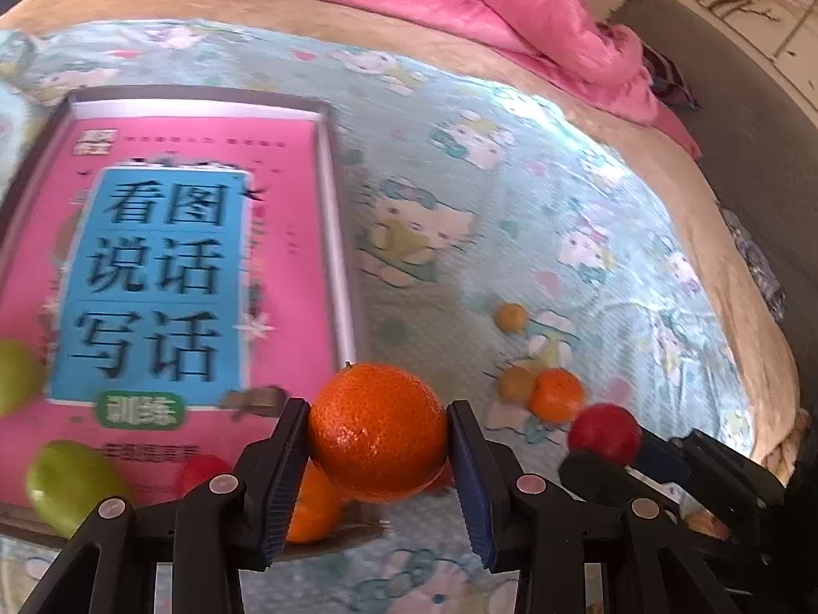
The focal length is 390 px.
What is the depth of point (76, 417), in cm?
14.5
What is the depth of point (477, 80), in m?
0.47
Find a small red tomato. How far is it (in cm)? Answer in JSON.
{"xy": [609, 431], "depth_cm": 12.6}
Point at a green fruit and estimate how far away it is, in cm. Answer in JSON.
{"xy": [69, 477], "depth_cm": 10.6}
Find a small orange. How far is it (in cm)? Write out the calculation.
Pixel: (377, 422)
Edge pixels: (309, 433), (447, 433)
Apparent size = 447 - 309 = 138 px
Real size ≈ 3.8 cm
Distance = focal length · real size / apparent size = 390 · 3.8 / 138 = 10.7 cm
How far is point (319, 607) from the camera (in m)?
0.15
